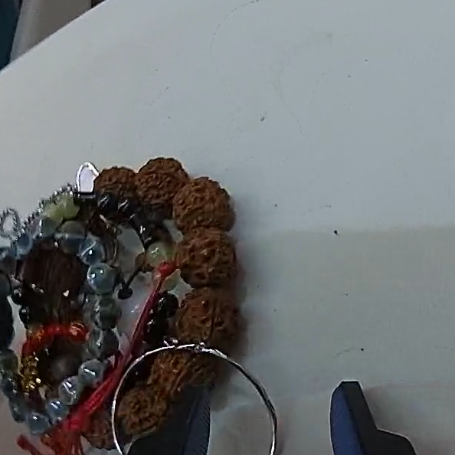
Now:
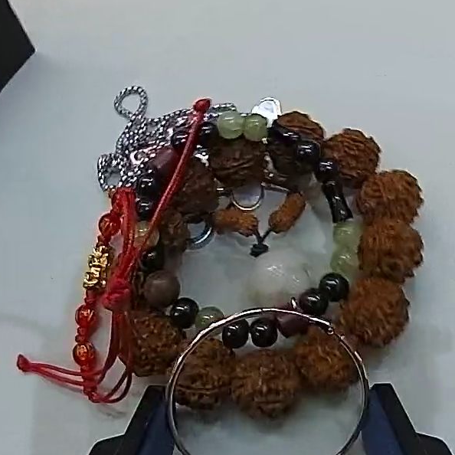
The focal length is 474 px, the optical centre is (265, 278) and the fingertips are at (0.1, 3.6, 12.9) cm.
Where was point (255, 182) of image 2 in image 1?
[101, 239]
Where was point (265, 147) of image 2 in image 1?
[93, 213]
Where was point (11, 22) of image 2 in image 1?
out of view
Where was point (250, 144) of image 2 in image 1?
[77, 219]
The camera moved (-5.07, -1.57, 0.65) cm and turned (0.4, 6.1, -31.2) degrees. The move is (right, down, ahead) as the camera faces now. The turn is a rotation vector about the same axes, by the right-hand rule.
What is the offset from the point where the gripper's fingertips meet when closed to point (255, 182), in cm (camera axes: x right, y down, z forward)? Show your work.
Match in image 1: (101, 239)
Lens distortion: small
Without the rotation = (101, 239) rotated by (-0.4, -6.1, 31.2) degrees = (91, 145)
Disparity in x = 91 - 255 = -164 px
Pixels from centre = 91 - 265 = -174 px
Depth = (focal length * move right - pixels from centre * move ahead) / disparity = (474 * (-5.07) - (-174) * 0.65) / (-164) = (-2403.18 - (-113.1)) / (-164) = -2290.08 / (-164) = 14.0 cm
Right of the camera = (x - centre x) * depth / focal length = (255 - 265) * 14.0 / 474 = -0.3 cm
Down from the camera = (y - centre y) * depth / focal length = (182 - 278) * 14.0 / 474 = -2.8 cm
From the fingertips = (right, down, depth) - fingertips = (-0.3, -2.8, 14.0) - (0.1, 3.6, 12.9) = (-0.4, -6.4, 1.1) cm
Between the fingers? no
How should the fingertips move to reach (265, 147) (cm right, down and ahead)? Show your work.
Match in image 1: (93, 213)
Lens distortion: large, but it has little effect on this depth
Without the rotation = (93, 213) rotated by (-0.4, -6.1, 31.2) degrees = (97, 117)
Disparity in x = 97 - 265 = -168 px
Pixels from centre = 97 - 265 = -168 px
Depth = (focal length * move right - pixels from centre * move ahead) / disparity = (474 * (-5.07) - (-168) * 0.65) / (-168) = (-2403.18 - (-109.2)) / (-168) = -2293.98 / (-168) = 13.7 cm
Right of the camera = (x - centre x) * depth / focal length = (265 - 265) * 13.7 / 474 = 0.0 cm
Down from the camera = (y - centre y) * depth / focal length = (147 - 278) * 13.7 / 474 = -3.8 cm
From the fingertips = (right, down, depth) - fingertips = (0.0, -3.8, 13.7) - (0.1, 3.6, 12.9) = (-0.1, -7.4, 0.8) cm
Between the fingers? no
